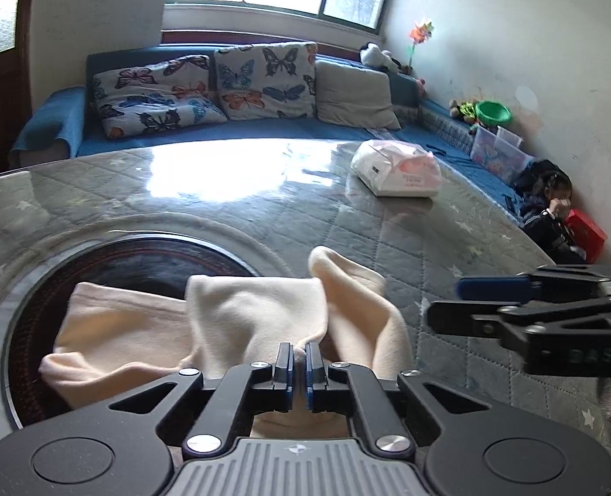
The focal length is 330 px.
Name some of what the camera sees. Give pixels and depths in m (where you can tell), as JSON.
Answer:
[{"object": "child", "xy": [548, 203]}, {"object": "blue sofa", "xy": [253, 133]}, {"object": "tissue pack", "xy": [399, 174], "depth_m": 0.436}, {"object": "quilt-patterned table", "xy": [406, 244], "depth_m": 0.365}]

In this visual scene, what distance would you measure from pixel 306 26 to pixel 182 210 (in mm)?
2609

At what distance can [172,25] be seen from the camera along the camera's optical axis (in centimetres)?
173.7

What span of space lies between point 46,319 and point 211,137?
1.285m

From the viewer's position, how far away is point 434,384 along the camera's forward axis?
3.42 inches

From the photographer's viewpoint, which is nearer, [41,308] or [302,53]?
[41,308]

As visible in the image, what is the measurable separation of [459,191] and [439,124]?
6.168 feet

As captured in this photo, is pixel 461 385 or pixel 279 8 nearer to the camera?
pixel 461 385

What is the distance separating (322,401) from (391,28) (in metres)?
3.298

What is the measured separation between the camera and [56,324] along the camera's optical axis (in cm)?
19.3

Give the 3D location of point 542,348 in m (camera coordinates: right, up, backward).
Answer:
(0.097, -0.038, -0.101)

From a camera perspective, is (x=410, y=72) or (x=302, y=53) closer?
(x=302, y=53)

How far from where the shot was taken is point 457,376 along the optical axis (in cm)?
23.2

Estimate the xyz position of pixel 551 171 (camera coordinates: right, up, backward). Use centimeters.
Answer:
(140.2, 47.1, -143.2)

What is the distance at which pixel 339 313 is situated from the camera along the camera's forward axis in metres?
0.223

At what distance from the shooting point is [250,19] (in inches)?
78.40

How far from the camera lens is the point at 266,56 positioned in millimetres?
1547

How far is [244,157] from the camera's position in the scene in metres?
0.462
